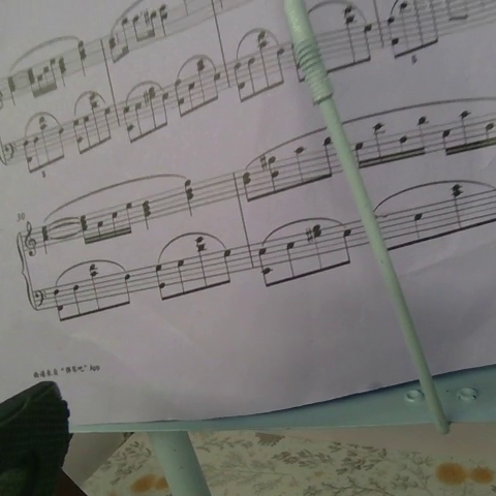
**Would the horizontal pixel coordinate of the centre be larger than that of the paper at pixel <167, 279>? Return JSON.**
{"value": "yes"}

**If the photo were rotated a quarter turn clockwise, would the paper at pixel <167, 279> end up nearer the top or bottom? Return JSON.**
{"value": "top"}

